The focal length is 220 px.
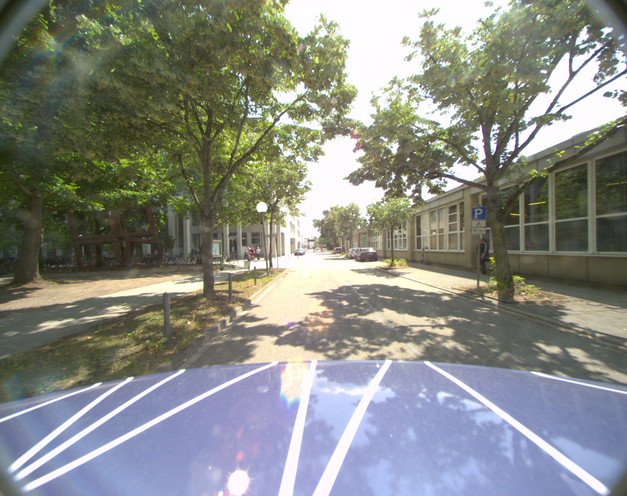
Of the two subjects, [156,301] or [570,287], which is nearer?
[156,301]

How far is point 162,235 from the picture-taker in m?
33.9

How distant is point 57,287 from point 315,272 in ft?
39.8

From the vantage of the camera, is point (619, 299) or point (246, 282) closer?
point (619, 299)

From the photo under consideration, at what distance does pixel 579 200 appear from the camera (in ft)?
28.1

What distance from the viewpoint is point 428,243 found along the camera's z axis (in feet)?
57.5

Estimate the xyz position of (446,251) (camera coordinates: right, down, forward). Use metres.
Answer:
(9.14, 0.03, 15.30)

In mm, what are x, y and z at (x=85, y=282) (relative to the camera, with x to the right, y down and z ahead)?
(-10916, 1525, 10494)

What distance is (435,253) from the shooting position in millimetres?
16266

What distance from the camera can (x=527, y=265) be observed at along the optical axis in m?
9.18

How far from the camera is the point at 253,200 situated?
13336 mm

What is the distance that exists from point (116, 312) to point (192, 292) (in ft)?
8.54

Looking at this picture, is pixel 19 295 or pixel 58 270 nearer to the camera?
pixel 19 295

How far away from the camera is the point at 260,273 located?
14.2 m

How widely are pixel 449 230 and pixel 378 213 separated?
15.5 ft

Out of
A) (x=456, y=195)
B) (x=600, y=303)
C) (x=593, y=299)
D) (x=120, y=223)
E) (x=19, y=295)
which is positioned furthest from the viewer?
(x=120, y=223)

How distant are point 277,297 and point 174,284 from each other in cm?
568

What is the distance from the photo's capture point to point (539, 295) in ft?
21.5

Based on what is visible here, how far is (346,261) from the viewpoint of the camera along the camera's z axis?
2551cm

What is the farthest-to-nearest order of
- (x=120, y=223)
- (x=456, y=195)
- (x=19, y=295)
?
(x=120, y=223)
(x=456, y=195)
(x=19, y=295)

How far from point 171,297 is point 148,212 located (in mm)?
12814

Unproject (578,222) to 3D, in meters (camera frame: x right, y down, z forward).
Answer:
(8.94, -0.94, 7.46)

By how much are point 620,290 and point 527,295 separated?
317 cm
